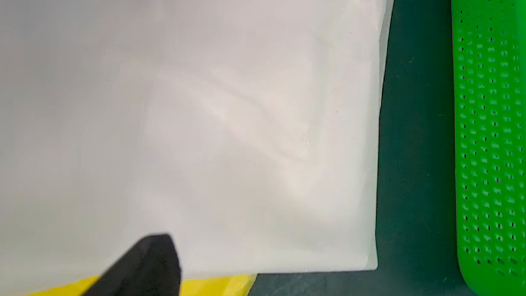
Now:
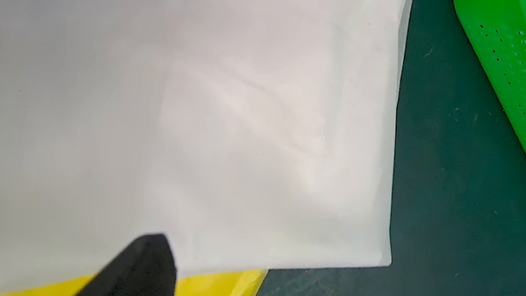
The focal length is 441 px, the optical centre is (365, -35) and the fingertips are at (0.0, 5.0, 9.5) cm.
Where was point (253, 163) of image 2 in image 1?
[239, 170]
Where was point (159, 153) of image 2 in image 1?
[145, 161]
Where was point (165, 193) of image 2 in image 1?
[152, 200]
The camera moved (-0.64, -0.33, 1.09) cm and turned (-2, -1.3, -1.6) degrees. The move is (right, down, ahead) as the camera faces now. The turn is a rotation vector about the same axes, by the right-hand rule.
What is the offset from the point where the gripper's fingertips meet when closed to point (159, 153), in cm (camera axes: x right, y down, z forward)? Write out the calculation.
Same point in image 1: (145, 161)
Lens distortion: small
Without the rotation = (145, 161) rotated by (2, 1.3, 1.6) degrees = (155, 135)
Parallax in y = 135 - 153 = -18 px
Pixels from centre = 135 - (-35) = 170 px
Depth = (focal length * move down - pixels from centre * move ahead) / parallax = (441 * (-0.33) - 170 * 1.09) / (-18) = (-145.53 - 185.3) / (-18) = -330.83 / (-18) = 18.4 cm
Right of the camera: about -8.6 cm
Down from the camera: about 7.3 cm
Offset = (right, down, depth) - fingertips = (-8.6, 7.3, 18.4) - (0.0, 5.0, 9.5) = (-8.6, 2.3, 8.9) cm
Between the fingers? no
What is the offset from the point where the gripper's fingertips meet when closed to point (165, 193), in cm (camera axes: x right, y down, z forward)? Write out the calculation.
Same point in image 1: (152, 200)
Lens distortion: small
Without the rotation = (152, 200) rotated by (2, 1.3, 1.6) degrees = (162, 173)
Parallax in y = 173 - 193 = -20 px
Pixels from centre = 173 - (-35) = 208 px
Depth = (focal length * move down - pixels from centre * move ahead) / parallax = (441 * (-0.33) - 208 * 1.09) / (-20) = (-145.53 - 226.72) / (-20) = -372.25 / (-20) = 18.6 cm
Right of the camera: about -8.4 cm
Down from the camera: about 9.0 cm
Offset = (right, down, depth) - fingertips = (-8.4, 9.0, 18.6) - (0.0, 5.0, 9.5) = (-8.4, 4.0, 9.1) cm
Between the fingers? no
